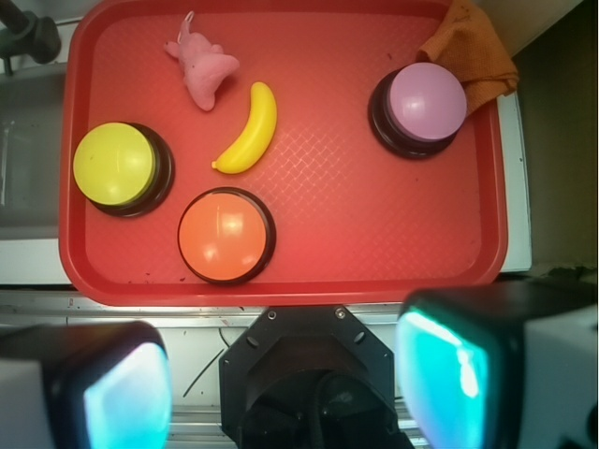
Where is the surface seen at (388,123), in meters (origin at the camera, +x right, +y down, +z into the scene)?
(0.093, -0.094, 0.273)

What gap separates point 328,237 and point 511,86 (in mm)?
212

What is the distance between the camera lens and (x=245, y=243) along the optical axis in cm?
25.7

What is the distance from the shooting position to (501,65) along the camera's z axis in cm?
25.0

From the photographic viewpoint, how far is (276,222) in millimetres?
290

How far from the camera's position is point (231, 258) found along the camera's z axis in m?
0.256

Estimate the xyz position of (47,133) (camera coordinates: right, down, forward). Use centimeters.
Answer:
(-24.5, -9.9, 30.0)

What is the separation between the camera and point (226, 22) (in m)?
0.303

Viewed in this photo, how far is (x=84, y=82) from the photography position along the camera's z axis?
293mm

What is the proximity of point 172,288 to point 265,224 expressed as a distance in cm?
10.6

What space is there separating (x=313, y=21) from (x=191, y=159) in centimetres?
18.7

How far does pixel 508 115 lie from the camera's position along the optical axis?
0.999ft

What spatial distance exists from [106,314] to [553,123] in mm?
463

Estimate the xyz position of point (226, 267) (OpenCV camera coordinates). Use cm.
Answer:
(-4.8, 3.2, 25.6)

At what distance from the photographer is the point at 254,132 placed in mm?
276

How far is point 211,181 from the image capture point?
0.959 feet

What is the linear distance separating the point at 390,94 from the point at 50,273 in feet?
1.187

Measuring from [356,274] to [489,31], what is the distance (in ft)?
0.802
